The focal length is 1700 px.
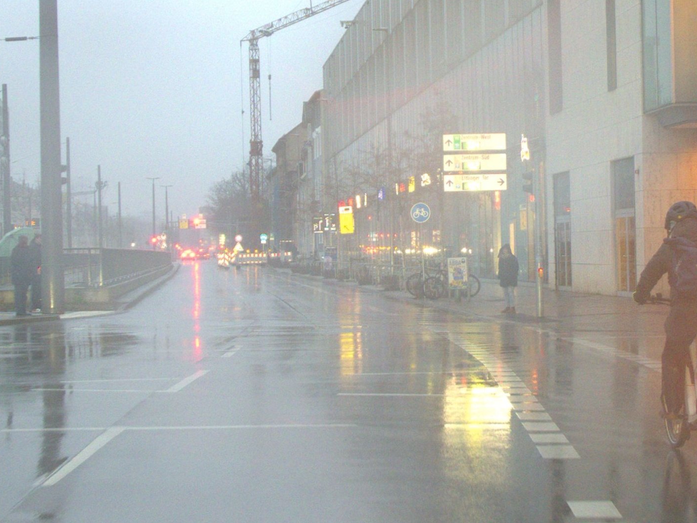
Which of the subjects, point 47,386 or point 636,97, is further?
point 636,97

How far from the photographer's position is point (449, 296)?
47.4 m

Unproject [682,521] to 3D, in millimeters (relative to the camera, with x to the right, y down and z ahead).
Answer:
(2022, 1563, 10286)

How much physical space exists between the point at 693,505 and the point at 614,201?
3675 cm

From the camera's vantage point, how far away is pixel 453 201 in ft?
171

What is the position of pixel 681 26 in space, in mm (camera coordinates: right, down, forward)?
(9099, -6372, 46299)

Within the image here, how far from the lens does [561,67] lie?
174ft

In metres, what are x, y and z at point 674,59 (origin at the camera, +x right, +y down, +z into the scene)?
(8.96, -5.49, 46.47)

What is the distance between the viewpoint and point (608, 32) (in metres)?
46.6

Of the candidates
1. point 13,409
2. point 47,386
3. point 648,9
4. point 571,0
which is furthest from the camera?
point 571,0

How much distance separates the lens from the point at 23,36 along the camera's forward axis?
2999cm

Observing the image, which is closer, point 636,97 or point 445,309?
point 636,97

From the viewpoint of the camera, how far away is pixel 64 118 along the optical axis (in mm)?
36025

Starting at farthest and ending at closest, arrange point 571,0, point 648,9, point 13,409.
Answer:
point 571,0 → point 648,9 → point 13,409

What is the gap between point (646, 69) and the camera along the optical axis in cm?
4231

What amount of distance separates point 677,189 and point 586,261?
8.40 m

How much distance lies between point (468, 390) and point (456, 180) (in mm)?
5837

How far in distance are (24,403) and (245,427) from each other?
1768cm

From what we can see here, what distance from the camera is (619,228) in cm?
4564

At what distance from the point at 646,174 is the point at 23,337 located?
2199 centimetres

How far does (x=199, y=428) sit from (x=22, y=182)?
714 inches

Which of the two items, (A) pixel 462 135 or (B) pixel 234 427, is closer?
(B) pixel 234 427

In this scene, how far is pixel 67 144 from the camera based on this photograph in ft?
118
